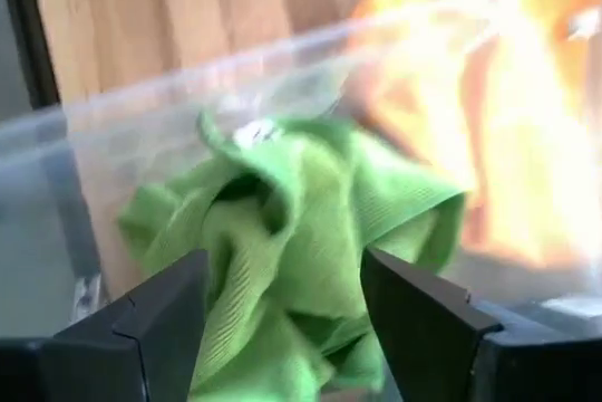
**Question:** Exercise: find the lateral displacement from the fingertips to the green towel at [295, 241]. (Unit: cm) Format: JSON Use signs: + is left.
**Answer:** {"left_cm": -0.7}

